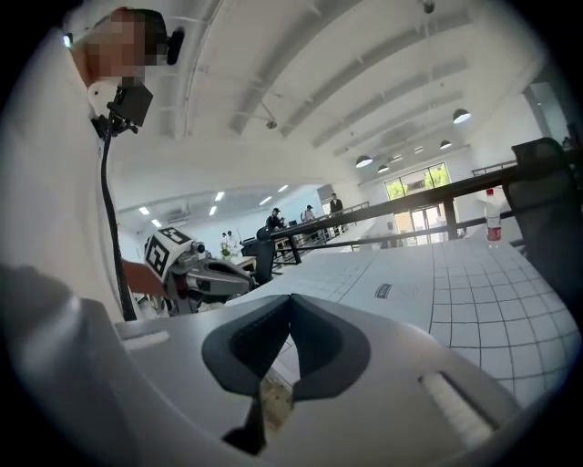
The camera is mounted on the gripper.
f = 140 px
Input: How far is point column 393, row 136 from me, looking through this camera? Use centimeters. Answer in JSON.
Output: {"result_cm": 410.9}
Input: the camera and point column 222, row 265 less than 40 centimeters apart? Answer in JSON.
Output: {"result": true}
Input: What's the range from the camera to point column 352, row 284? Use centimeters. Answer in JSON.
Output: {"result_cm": 53.5}
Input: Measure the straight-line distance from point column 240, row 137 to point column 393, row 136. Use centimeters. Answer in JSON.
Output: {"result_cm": 559.1}
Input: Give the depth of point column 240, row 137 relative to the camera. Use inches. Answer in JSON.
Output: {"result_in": 117.2}
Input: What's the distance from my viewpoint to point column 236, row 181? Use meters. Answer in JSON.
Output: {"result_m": 2.915}
